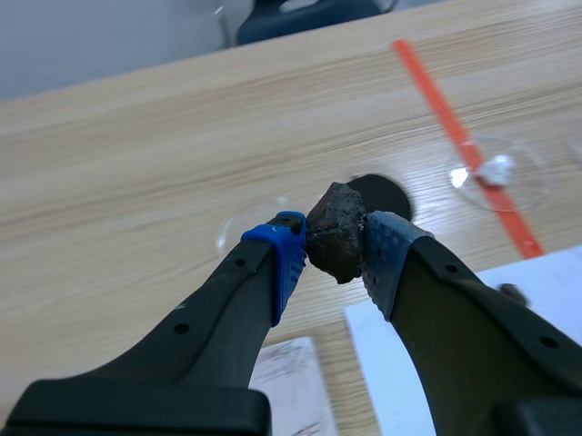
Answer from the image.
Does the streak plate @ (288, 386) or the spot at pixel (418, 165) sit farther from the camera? spot at pixel (418, 165)
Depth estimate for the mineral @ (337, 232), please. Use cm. 12.5
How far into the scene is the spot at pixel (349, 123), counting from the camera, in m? 0.398
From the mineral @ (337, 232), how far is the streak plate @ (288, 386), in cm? 17.5
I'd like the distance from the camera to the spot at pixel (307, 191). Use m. 0.356
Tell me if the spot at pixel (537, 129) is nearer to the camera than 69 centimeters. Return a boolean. True
